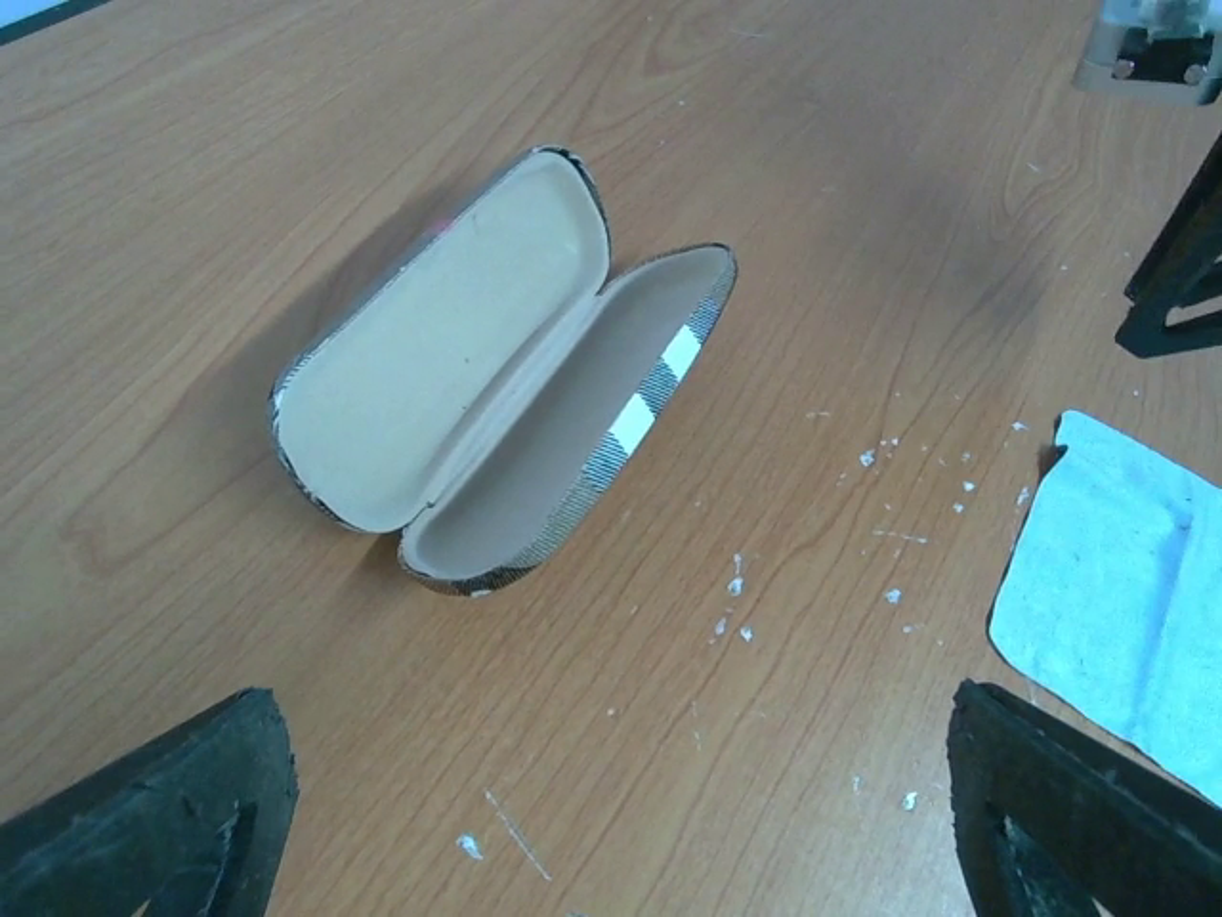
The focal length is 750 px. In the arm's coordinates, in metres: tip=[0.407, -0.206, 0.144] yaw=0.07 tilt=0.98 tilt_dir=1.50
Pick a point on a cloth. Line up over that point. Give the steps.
Cloth: at (1127, 575)
Where the gripper would land: (517, 821)
Gap right in the picture: about 0.235 m
Gap up in the picture: about 0.091 m
Picture right, in the arm's axes = (cos(yaw), sin(yaw)) = (cos(0.07), sin(0.07)) = (0.998, 0.070)
Picture up, in the arm's axes = (-sin(yaw), cos(yaw)) = (-0.070, 0.998)
Move = gap right * picture right + gap up * picture up = 0.235 * (0.998, 0.070) + 0.091 * (-0.070, 0.998) = (0.228, 0.107) m
Goal = tip + move = (0.407, -0.206) + (0.228, 0.107) = (0.635, -0.099) m
Length of the move = sqrt(0.228^2 + 0.107^2) = 0.252 m
Lined up before the move (within 0.02 m)? 0.252 >= 0.02, so no
